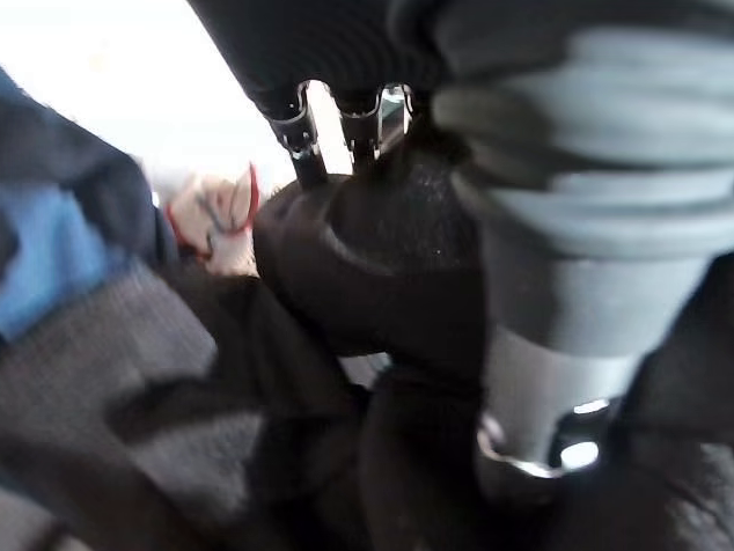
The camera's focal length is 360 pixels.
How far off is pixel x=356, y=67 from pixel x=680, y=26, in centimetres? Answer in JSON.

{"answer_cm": 5.2}

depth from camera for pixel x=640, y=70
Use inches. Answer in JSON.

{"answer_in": 1.8}

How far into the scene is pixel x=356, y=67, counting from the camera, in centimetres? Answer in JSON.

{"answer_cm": 7.6}

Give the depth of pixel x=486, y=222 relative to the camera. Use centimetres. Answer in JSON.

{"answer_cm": 6.9}

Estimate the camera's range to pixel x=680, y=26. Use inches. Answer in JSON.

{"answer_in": 1.7}

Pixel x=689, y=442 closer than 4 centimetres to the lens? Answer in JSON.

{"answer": false}

